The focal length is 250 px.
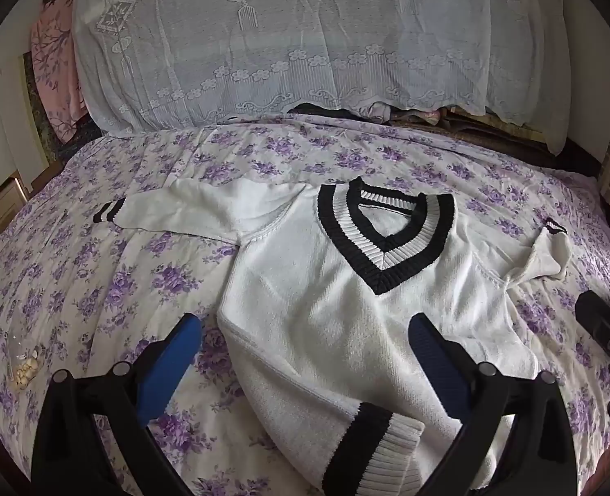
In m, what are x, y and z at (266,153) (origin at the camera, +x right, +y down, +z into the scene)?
(-0.080, -0.196, 0.491)

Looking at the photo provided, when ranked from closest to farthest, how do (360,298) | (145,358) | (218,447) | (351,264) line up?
(145,358) < (218,447) < (360,298) < (351,264)

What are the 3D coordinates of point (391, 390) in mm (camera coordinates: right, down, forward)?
(71, 117, 173)

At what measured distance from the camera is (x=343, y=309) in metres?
0.238

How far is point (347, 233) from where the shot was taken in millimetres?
327

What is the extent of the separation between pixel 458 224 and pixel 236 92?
27.16 inches

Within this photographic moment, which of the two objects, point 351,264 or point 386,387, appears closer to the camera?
point 386,387

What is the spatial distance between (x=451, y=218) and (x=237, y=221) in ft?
0.972

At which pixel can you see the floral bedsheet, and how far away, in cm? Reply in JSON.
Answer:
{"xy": [103, 264], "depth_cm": 27.6}

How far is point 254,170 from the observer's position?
44.0 centimetres

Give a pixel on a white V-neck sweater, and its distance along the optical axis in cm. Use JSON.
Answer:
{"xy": [328, 297], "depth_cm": 25.2}

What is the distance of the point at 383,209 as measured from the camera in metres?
0.366

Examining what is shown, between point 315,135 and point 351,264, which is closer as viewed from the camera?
point 351,264

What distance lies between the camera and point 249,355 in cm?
19.9

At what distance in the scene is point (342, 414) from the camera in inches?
6.27

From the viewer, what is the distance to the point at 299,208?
0.366 metres

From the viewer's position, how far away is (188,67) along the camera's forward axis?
0.563m

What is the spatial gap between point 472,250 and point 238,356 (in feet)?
1.035

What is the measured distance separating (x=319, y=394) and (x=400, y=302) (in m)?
0.126
